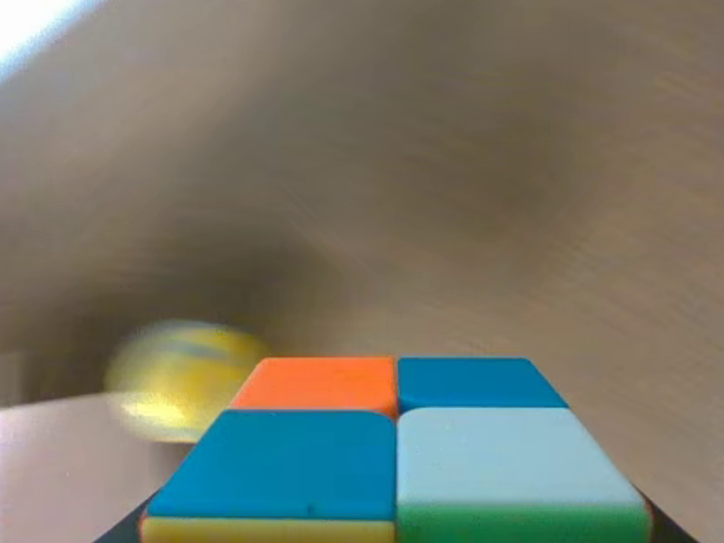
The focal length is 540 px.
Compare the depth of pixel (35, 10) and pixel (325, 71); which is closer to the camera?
pixel (325, 71)
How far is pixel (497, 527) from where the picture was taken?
2.2 inches
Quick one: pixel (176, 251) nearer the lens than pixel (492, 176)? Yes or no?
no
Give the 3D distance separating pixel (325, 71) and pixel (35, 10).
13.2 inches
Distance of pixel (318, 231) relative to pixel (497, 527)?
8.5 inches
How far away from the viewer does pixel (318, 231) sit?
10.4 inches
